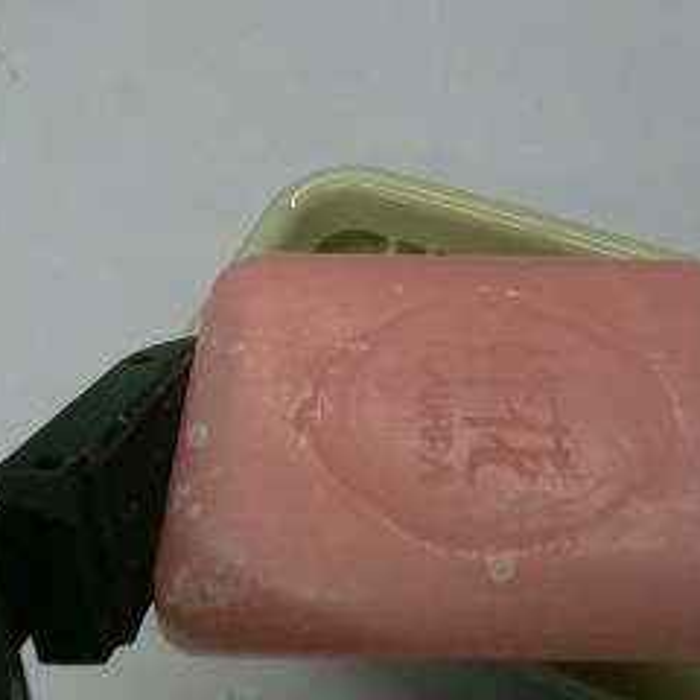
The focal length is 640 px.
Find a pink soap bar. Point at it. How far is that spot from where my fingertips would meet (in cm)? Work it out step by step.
Where the fingertips would meet: pixel (463, 386), depth ≈ 11.2 cm
Pink soap bar: pixel (485, 476), depth ≈ 7.1 cm
Forward = object depth - fingertip depth = 7.1 - 11.2 = -4.1 cm
Right of the fingertips ≈ -0.1 cm
Down from the fingertips ≈ 0.8 cm
Distance = sqrt(forward^2 + right^2 + down^2) = sqrt((-4.1)^2 + (-0.1)^2 + 0.8^2) = 4.2 cm
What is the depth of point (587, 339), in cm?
8.1
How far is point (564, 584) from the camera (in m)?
0.07
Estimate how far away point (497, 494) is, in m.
0.07
